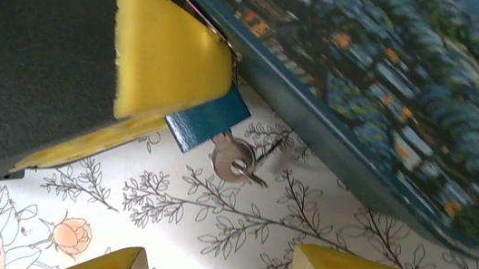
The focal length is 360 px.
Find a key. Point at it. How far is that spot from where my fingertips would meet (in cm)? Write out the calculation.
Where the fingertips would meet: pixel (220, 262), depth ≈ 9.3 cm
Key: pixel (232, 158), depth ≈ 14.9 cm
Ahead = object depth - fingertip depth = 14.9 - 9.3 = 5.6 cm
Right of the fingertips ≈ 0.6 cm
Down from the fingertips ≈ -2.2 cm
Total distance = √(ahead² + right² + down²) = √(5.6² + 0.6² + (-2.2)²) = 6.0 cm
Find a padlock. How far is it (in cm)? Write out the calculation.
Position in the image: (200, 126)
Edges: (173, 136), (242, 100)
Span in the image = √((242 - 173)² + (136 - 100)²) = 78 px
Actual span ≈ 2.3 cm
Distance from the camera = focal length × actual span / span in the image = 360 × 2.3 / 78 = 10.6 cm
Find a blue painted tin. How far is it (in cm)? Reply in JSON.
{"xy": [395, 46], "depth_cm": 7.1}
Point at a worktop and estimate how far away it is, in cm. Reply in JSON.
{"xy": [222, 227], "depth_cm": 14.5}
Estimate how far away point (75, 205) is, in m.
0.160
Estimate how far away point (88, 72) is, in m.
0.080
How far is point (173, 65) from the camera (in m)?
0.089
